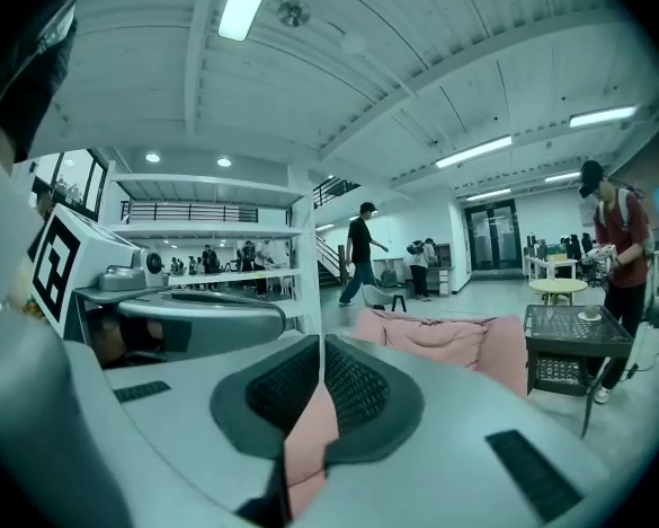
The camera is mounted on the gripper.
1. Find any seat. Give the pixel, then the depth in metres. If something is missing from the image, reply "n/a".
<437, 337>, 0.6 metres
